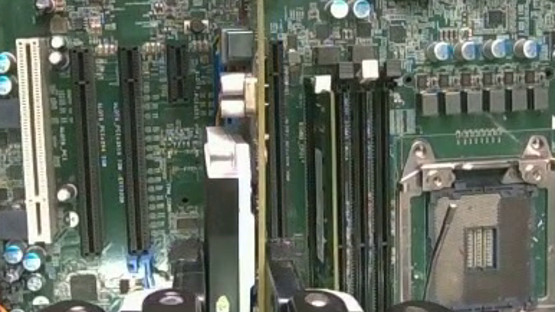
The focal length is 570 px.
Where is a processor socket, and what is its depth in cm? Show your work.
Location: (475, 233)
Edges: (478, 158), (478, 309)
Size in the image = 309 - 158 = 151 px
Actual size ≈ 7.2 cm
Distance from the camera = focal length × actual size / size in the image = 570 × 7.2 / 151 = 27.2 cm
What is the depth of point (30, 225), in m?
0.236
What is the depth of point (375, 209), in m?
0.255
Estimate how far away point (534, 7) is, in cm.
25.7
